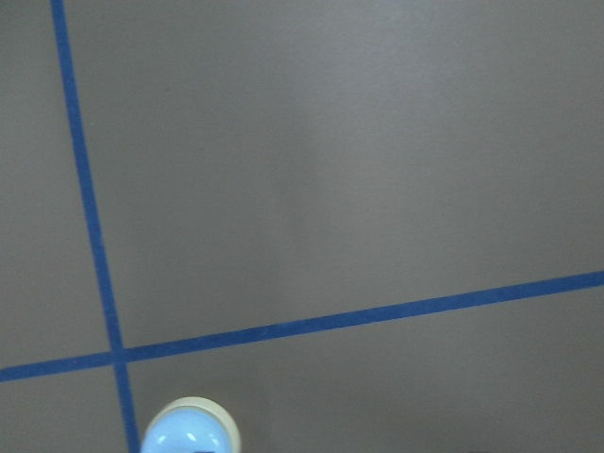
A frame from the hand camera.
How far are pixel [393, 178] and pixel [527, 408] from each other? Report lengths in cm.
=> 18.4 centimeters
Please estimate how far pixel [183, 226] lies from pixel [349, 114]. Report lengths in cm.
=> 14.7 centimeters
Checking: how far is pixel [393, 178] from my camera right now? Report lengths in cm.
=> 31.2 centimeters
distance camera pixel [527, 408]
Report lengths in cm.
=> 30.1 centimeters
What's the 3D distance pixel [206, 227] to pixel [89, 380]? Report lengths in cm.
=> 14.4 centimeters
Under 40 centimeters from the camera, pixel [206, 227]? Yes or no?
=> yes
